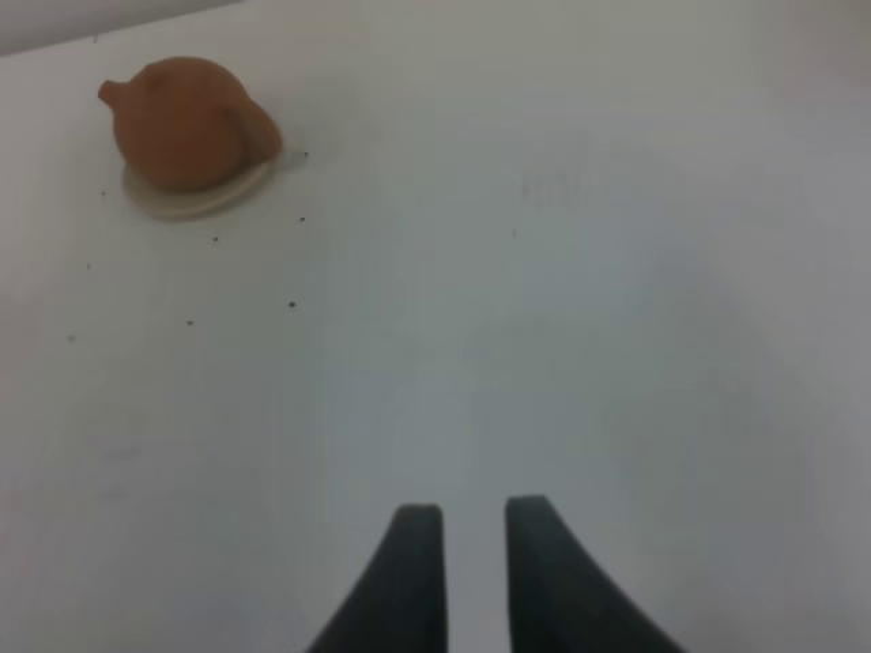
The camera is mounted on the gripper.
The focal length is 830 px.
You're trying to reach the brown teapot. Move left or right? left
Tell me whether the jaws would still fall short of the brown teapot once pushed 90 centimeters along their axis. Nope.
